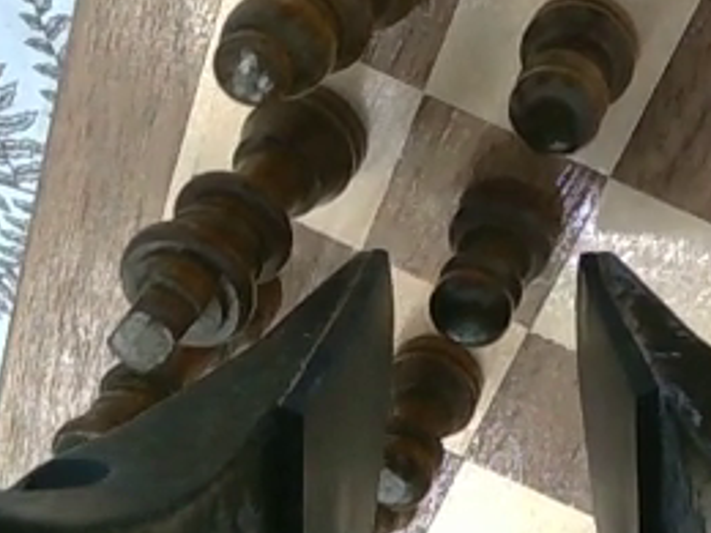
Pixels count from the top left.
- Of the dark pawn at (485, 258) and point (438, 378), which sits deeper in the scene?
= point (438, 378)
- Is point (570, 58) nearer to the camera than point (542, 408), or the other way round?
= point (570, 58)
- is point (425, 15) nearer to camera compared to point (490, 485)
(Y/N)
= Y
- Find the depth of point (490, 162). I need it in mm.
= 158
